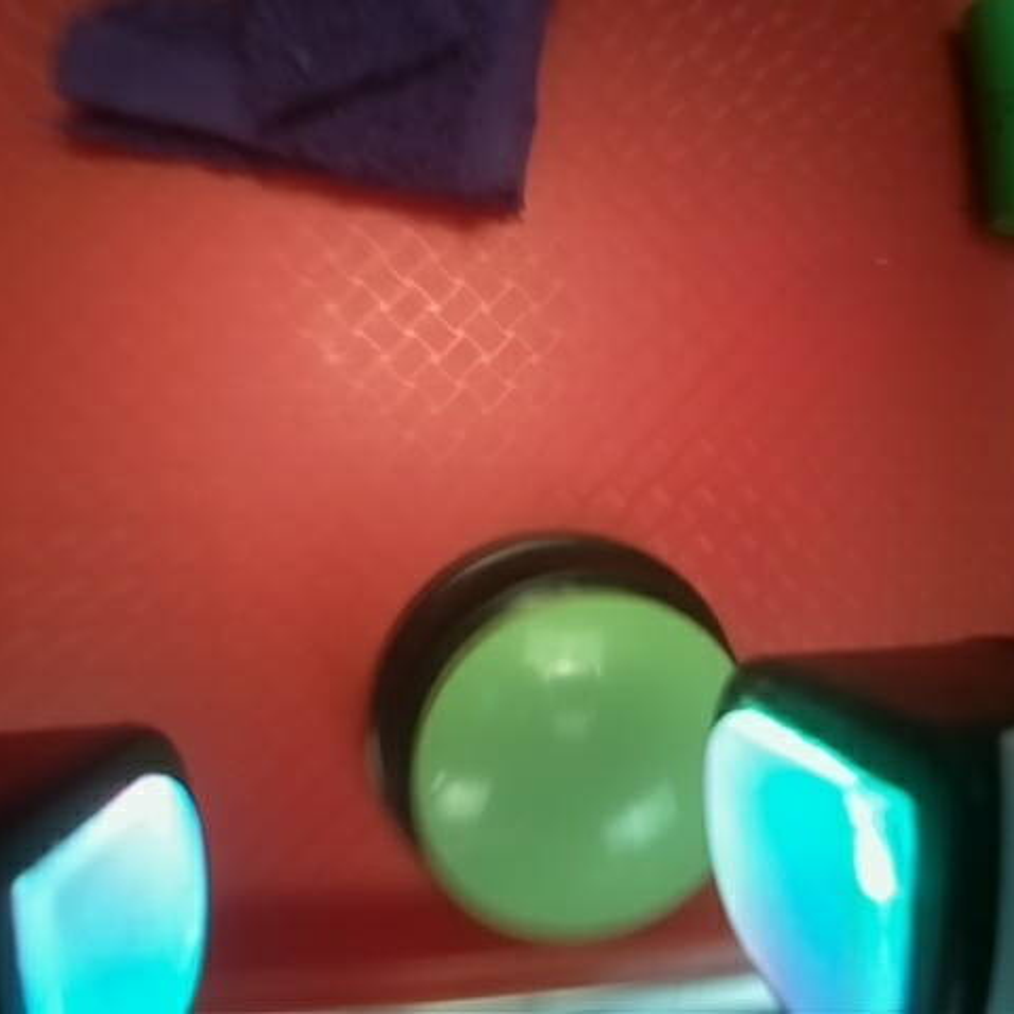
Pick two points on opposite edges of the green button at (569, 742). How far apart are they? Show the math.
True size: about 7.5 cm
Edge pixels: (544, 939), (589, 590)
Apparent size = sqrt((589 - 544)^2 + (939 - 590)^2) = 352 px
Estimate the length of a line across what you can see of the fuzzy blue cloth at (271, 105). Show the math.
True size: about 9.9 cm
Edge pixels: (74, 105), (535, 105)
Apparent size = 535 - 74 = 461 px
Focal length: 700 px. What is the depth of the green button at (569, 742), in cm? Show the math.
Depth = focal length * true size / apparent size = 700 * 7.5 / 352 = 14.9 cm
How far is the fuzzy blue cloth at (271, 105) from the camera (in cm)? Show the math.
Depth = focal length * true size / apparent size = 700 * 9.9 / 461 = 15.0 cm
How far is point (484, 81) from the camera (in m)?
0.143
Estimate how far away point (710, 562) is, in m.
0.175
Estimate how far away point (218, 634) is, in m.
0.161
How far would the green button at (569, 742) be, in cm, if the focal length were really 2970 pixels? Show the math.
Depth = focal length * true size / apparent size = 2970 * 7.5 / 352 = 63.3 cm
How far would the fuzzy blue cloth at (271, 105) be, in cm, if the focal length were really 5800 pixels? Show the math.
Depth = focal length * true size / apparent size = 5800 * 9.9 / 461 = 124.6 cm
